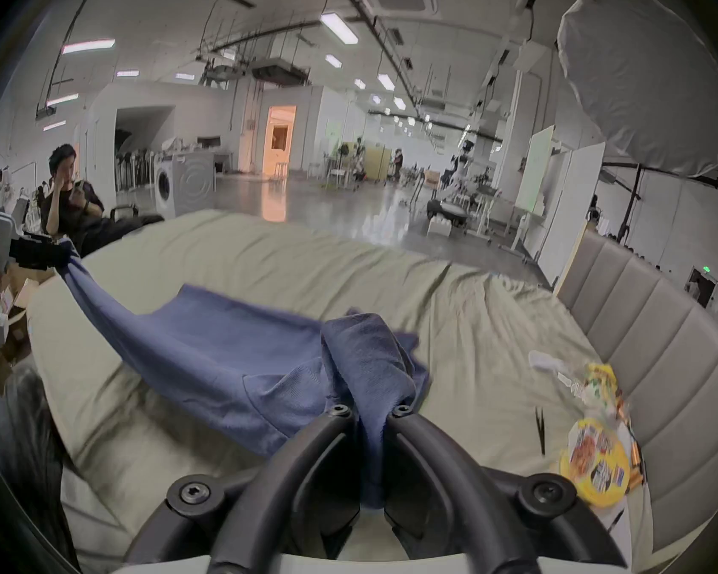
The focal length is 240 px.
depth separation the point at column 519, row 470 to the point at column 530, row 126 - 11.5 feet
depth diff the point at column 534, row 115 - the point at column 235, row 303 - 10.0 feet
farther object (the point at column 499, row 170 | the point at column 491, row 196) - The point at column 499, row 170
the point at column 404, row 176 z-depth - 21.7 feet
